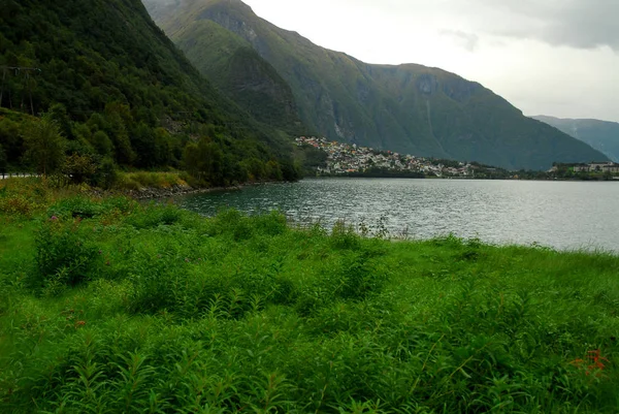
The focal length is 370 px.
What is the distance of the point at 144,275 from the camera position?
7.41 m

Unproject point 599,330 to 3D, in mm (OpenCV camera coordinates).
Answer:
(4636, 1976, 5844)

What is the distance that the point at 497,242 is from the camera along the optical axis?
2920 cm

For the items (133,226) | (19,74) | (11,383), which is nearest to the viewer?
(11,383)

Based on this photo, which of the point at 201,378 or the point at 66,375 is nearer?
the point at 201,378

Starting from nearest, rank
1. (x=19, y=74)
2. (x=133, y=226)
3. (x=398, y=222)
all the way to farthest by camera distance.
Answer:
(x=133, y=226)
(x=398, y=222)
(x=19, y=74)

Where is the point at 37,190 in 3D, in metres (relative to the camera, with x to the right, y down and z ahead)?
(-16.30, -0.99, 21.95)

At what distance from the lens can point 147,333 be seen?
16.2ft

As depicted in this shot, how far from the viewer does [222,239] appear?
1436cm

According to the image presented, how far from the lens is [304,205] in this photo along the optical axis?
54.7 meters

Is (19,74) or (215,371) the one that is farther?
(19,74)

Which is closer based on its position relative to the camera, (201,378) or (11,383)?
(201,378)

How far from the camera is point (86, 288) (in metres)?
8.30

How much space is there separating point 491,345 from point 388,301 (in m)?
2.94

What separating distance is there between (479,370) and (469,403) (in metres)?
0.55

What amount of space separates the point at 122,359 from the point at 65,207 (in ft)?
51.8

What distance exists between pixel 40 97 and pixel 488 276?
8959cm

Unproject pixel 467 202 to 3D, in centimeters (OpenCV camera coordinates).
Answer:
(3098, -81, 7162)

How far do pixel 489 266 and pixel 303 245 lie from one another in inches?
264

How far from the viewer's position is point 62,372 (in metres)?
4.26

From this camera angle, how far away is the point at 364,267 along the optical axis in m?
9.12

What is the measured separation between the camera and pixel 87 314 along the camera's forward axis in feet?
21.7

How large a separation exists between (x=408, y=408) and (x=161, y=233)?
44.0 ft
